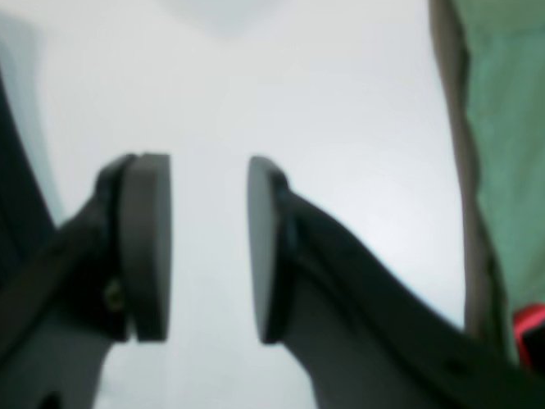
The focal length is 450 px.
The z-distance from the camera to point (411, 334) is 6.6 cm.
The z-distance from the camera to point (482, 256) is 24.2 cm.
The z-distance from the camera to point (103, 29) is 17.4 cm.
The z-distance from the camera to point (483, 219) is 24.0 cm.
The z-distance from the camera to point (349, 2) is 21.6 cm.
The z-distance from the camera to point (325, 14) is 21.1 cm.
